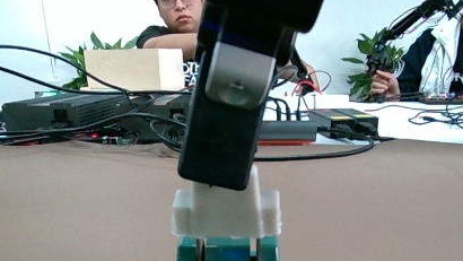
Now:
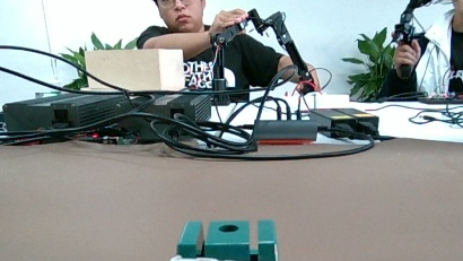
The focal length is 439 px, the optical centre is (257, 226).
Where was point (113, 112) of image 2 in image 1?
[112, 112]
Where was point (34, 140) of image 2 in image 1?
[33, 140]
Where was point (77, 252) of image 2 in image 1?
[76, 254]
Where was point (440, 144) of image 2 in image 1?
[440, 144]
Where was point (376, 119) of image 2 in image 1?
[376, 119]
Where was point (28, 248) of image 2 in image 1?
[27, 249]
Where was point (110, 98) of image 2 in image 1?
[109, 98]
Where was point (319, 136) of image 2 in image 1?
[318, 136]
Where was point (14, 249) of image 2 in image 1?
[13, 250]
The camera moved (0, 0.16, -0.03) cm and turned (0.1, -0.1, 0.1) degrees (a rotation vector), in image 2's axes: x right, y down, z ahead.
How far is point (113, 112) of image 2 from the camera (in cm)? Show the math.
In image 1: (112, 112)
Lens distortion: small
With the camera's turn undone = (112, 112) rotated by (-0.1, 0.1, -0.1) degrees = (113, 113)
Parallax in y = 113 − 112 = 1 px, too small to triangulate
Depth by eye ≈ 77.1 cm
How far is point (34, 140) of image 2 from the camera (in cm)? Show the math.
In image 1: (33, 140)
Lens distortion: small
With the camera's turn undone = (33, 140) rotated by (-0.1, 0.1, -0.1) degrees = (34, 141)
Parallax in y = 141 − 140 = 1 px, too small to triangulate
Depth by eye ≈ 62.4 cm
